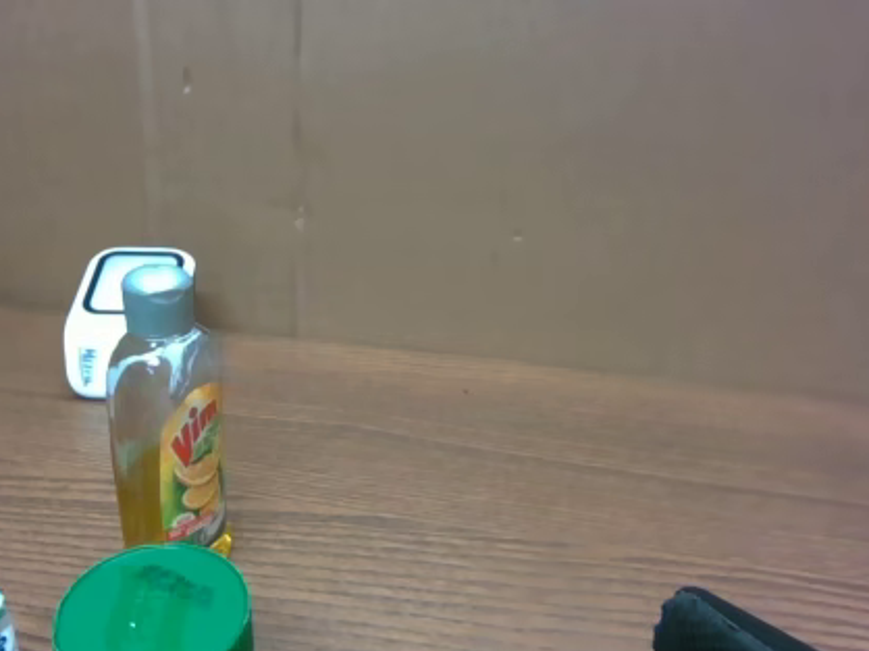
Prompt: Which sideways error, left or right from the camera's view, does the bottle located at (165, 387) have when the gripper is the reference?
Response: left

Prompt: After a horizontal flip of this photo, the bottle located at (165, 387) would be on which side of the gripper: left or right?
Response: right

